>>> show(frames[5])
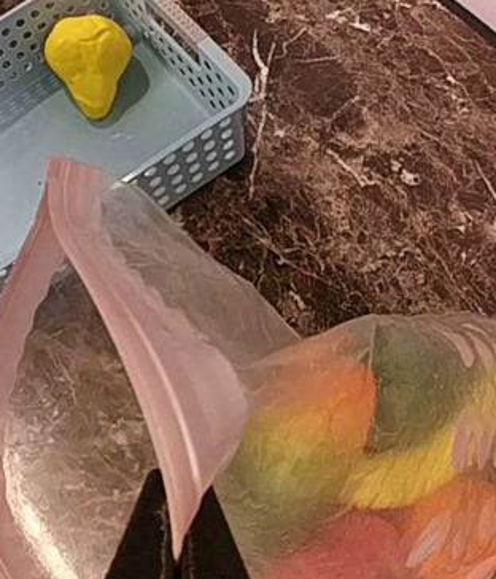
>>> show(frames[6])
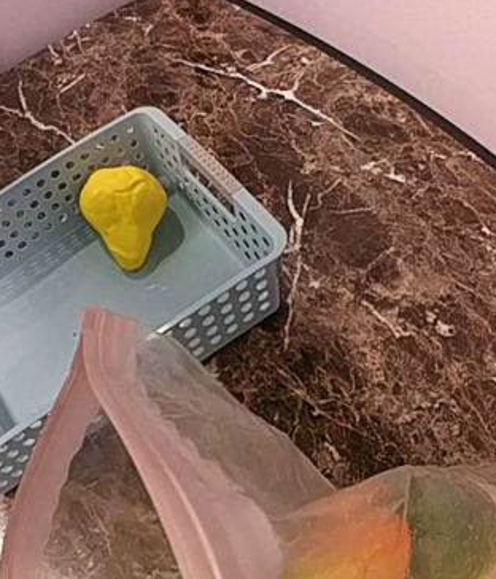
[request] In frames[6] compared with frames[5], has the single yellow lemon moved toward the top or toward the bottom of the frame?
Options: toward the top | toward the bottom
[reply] toward the bottom
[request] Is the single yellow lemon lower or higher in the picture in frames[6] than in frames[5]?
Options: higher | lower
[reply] lower
